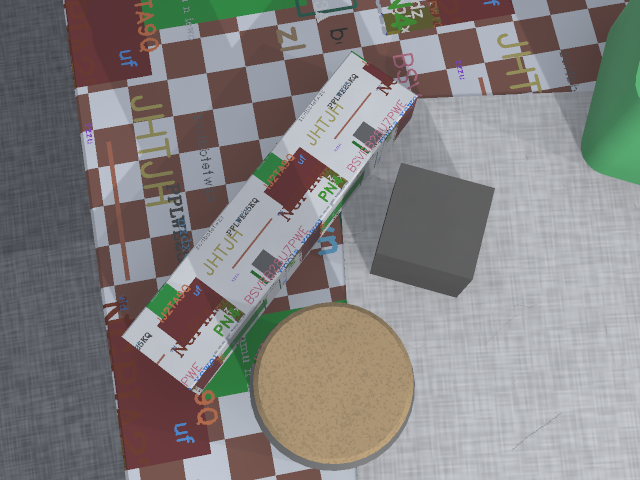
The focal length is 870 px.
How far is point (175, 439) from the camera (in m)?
0.453
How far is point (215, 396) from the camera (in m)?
0.459
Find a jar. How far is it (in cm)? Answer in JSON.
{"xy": [332, 386], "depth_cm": 32.8}
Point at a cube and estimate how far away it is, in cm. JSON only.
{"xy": [432, 230], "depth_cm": 43.1}
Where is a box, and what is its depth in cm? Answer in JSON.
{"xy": [272, 223], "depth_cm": 44.4}
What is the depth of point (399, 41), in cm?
51.1
